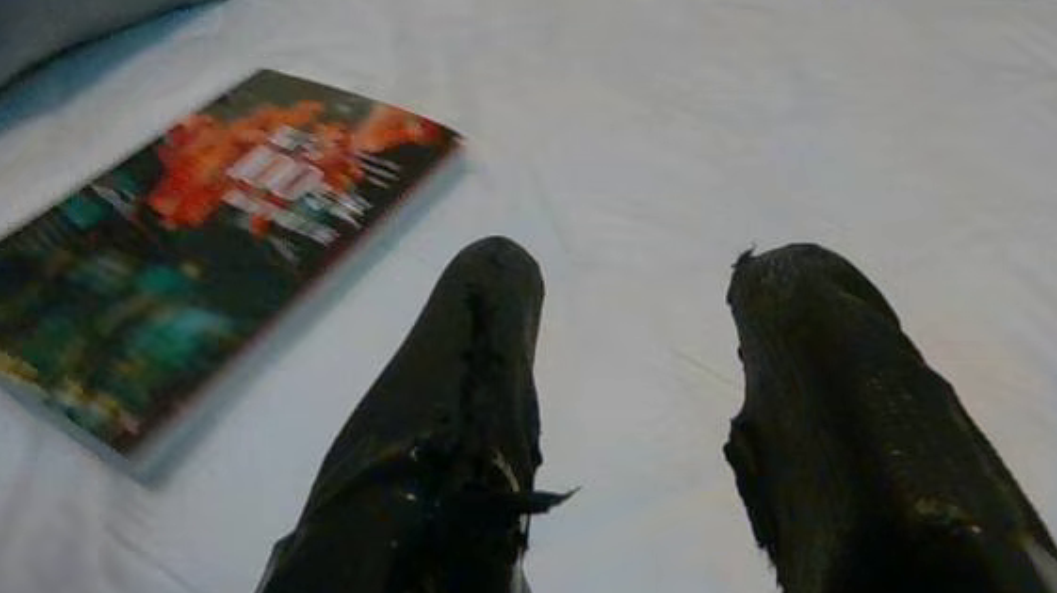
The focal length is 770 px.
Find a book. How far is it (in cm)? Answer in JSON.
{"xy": [121, 300], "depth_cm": 30.8}
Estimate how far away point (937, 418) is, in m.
0.063
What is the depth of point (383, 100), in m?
0.422
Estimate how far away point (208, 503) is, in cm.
25.3
